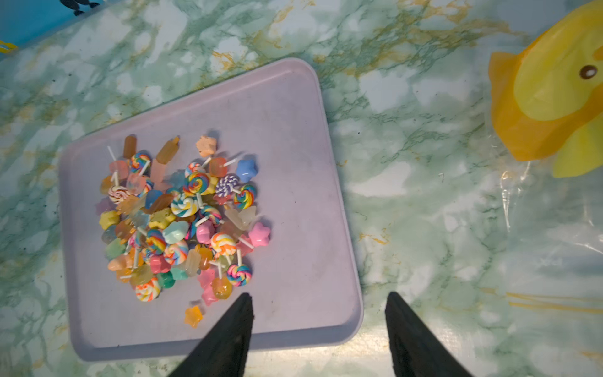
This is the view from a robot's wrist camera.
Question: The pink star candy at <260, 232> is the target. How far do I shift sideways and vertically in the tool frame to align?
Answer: In gripper coordinates, pointing the fingers straight at the pink star candy at <260, 232> calls for a shift of 5.6 cm left and 5.2 cm down.

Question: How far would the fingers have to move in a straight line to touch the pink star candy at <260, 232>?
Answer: About 13.6 cm from the pink star candy at <260, 232>.

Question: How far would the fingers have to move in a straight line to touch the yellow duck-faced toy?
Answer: About 20.2 cm from the yellow duck-faced toy.

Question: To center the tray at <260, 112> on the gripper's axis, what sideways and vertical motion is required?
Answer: The sideways and vertical offset from the gripper's axis to the tray at <260, 112> is 6.0 cm left and 5.0 cm up.

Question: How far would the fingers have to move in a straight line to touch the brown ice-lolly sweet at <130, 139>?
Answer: About 32.1 cm from the brown ice-lolly sweet at <130, 139>.

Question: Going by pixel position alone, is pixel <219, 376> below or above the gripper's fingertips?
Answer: Pixel <219, 376> appears below the gripper's fingertips in the picture.

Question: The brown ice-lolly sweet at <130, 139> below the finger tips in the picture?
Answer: No.

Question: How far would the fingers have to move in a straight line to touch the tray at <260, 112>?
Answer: About 19.9 cm from the tray.

